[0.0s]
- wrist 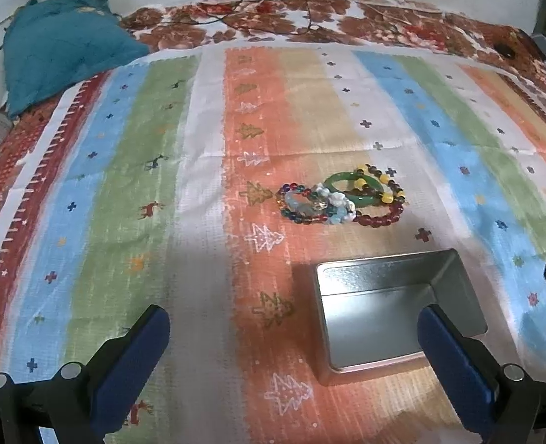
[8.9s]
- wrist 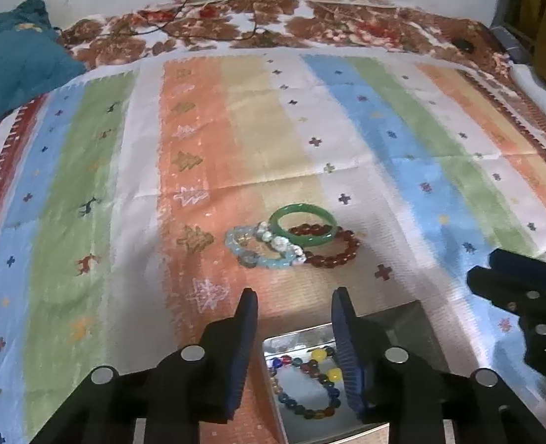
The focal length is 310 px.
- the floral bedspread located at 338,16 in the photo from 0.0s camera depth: 77.2 cm
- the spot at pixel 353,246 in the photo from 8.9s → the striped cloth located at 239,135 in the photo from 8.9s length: 23.9 cm
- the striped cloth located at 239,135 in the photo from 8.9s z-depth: 44.5 cm
